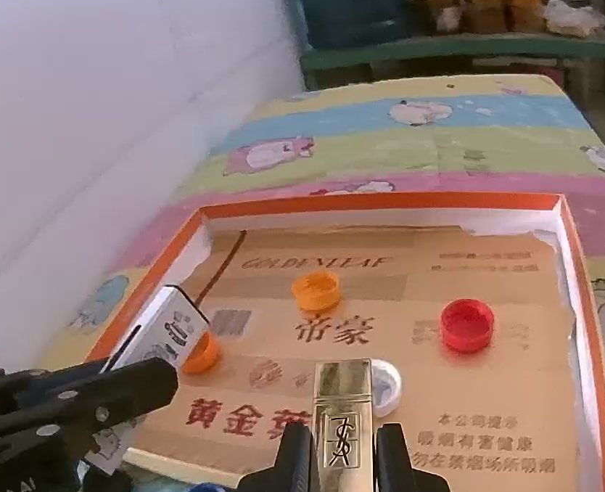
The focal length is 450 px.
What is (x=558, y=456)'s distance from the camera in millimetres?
167

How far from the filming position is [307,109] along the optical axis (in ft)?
2.230

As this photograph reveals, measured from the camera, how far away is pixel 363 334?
26.1 cm

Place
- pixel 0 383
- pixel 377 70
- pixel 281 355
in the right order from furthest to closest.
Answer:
pixel 377 70 > pixel 281 355 > pixel 0 383

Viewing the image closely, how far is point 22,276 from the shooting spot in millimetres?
346

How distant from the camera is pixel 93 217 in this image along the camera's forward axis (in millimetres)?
434

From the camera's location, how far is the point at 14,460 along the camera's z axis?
0.268ft

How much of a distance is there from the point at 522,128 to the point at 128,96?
0.460m

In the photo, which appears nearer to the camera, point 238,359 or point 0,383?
point 0,383

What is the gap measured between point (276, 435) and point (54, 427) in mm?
142

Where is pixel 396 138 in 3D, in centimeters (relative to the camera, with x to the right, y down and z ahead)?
(10.5, -12.7, 50.3)

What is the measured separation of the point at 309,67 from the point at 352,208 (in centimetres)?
81.5

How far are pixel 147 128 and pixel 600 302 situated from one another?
1.669ft

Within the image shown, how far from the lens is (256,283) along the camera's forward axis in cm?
33.2

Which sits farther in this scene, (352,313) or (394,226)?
(394,226)

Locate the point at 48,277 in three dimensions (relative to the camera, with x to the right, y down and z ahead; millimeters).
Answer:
(-239, 20, 373)

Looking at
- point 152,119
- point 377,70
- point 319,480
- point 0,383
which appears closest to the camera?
point 319,480

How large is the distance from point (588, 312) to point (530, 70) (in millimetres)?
1566

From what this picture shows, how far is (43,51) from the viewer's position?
1.197 ft

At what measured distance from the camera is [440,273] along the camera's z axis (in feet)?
0.946

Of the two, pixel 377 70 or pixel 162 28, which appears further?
pixel 377 70

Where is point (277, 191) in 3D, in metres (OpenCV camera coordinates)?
(-0.026, -0.056, 0.458)

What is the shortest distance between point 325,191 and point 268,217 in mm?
77
